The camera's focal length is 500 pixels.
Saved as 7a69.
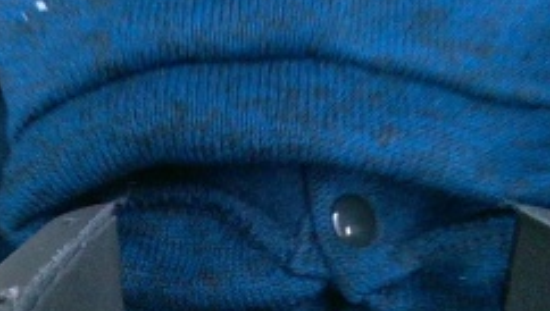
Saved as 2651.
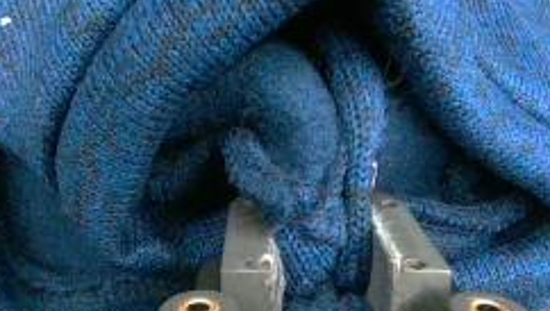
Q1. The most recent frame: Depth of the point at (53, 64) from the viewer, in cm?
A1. The depth at the point at (53, 64) is 8.2 cm.

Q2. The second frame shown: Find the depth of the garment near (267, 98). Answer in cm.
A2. Relative to the camera, the garment near (267, 98) sits at a depth of 8.7 cm.

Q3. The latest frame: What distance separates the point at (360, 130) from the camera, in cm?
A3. From the lens, the point at (360, 130) is about 8.9 cm away.

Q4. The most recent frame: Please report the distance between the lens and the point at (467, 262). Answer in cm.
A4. The point at (467, 262) appears at a camera distance of 10.0 cm.

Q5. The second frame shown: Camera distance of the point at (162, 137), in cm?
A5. The point at (162, 137) has a depth from the camera of 8.3 cm.

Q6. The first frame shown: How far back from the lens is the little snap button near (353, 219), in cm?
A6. The depth at the little snap button near (353, 219) is 9.7 cm.

